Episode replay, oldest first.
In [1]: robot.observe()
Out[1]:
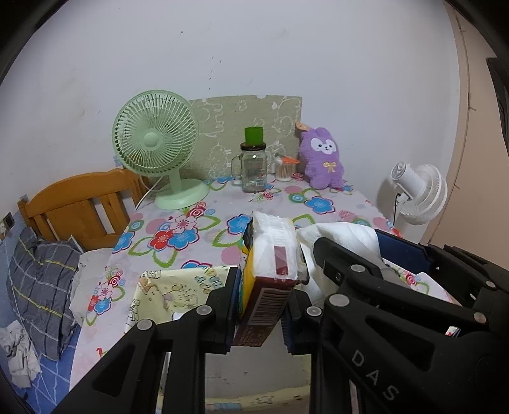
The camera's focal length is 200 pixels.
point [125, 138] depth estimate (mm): 339
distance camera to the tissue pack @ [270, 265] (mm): 73
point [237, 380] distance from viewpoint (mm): 179
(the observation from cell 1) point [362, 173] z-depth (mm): 746
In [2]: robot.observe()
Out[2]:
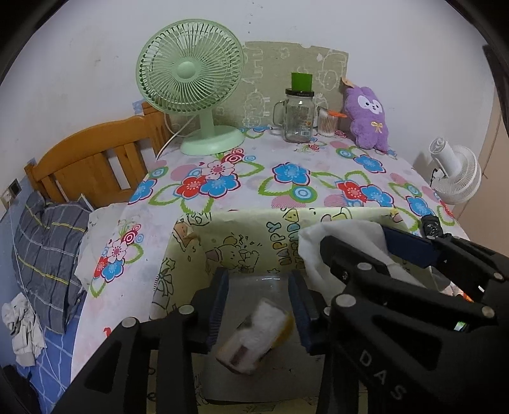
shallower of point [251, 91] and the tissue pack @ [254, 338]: tissue pack @ [254, 338]
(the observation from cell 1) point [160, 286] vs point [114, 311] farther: point [114, 311]
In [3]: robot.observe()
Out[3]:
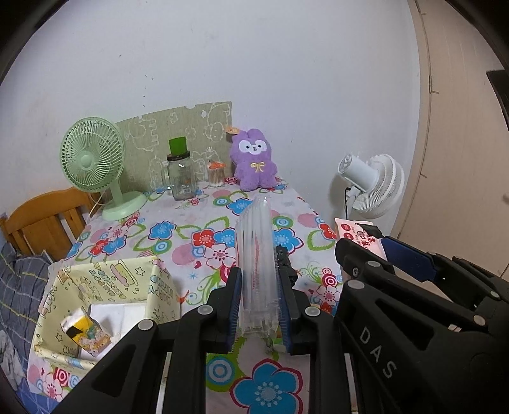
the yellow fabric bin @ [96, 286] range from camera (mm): 216
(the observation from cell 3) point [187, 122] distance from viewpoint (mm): 572
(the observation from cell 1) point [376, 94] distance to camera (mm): 541
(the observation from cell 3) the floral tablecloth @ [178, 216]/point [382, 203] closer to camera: floral tablecloth @ [178, 216]
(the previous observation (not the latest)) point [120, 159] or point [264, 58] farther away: point [120, 159]
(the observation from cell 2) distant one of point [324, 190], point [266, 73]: point [266, 73]
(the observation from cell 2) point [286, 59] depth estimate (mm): 412
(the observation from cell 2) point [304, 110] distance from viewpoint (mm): 409
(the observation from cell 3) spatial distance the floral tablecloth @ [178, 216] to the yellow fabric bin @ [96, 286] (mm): 300
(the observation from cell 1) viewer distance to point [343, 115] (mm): 592
